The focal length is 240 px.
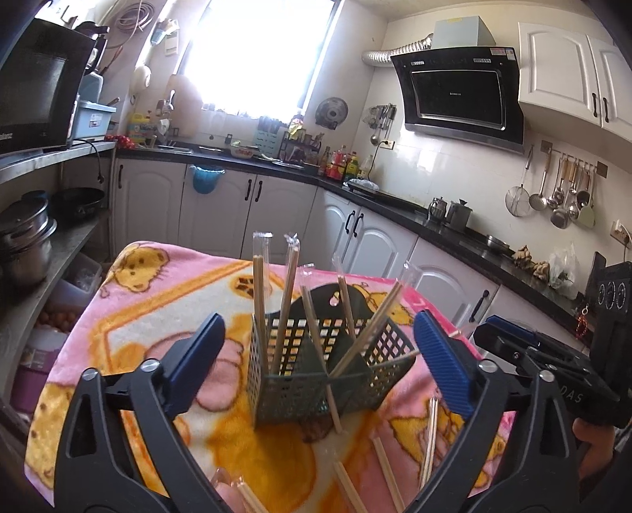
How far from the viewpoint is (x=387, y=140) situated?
5.772ft

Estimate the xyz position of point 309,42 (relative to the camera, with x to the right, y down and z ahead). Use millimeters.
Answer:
(-55, -1871, 1583)

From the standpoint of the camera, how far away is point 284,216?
152.9cm

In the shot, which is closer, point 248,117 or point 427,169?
point 427,169

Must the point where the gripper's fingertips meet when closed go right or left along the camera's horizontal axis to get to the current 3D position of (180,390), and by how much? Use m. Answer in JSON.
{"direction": "left", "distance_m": 0.046}

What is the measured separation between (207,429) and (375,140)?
2.106 m

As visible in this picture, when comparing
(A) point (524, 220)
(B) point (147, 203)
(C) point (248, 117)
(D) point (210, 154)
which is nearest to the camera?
(A) point (524, 220)

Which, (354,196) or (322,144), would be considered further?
(322,144)

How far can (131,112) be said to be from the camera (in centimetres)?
110.1

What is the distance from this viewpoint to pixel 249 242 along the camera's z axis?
1.500 meters

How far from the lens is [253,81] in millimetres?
1560

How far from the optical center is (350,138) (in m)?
2.052

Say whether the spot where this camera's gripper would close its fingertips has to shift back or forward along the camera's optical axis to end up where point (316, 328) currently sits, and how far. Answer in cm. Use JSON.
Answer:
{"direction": "forward", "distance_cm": 10.9}

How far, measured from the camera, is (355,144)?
2.055 m

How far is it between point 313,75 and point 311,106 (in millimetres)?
316

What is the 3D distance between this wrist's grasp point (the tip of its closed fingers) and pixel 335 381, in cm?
12.4

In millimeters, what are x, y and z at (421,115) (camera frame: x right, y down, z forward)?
(720, -922, 1355)

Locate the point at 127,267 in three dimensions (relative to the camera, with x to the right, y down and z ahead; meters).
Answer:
(-0.393, 0.033, 0.398)

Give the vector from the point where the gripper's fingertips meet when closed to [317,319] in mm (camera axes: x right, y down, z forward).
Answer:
(2, 42, 135)

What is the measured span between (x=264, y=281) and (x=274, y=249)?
1390 millimetres

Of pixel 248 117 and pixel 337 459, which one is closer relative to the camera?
pixel 337 459

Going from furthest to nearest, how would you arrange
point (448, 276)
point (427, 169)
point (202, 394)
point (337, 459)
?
point (427, 169) > point (448, 276) > point (202, 394) > point (337, 459)

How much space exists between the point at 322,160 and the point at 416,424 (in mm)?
1928

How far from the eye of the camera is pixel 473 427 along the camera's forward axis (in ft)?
0.143

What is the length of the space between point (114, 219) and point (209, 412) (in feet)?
4.281

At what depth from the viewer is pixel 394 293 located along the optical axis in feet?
0.758

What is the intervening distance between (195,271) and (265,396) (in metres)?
0.364
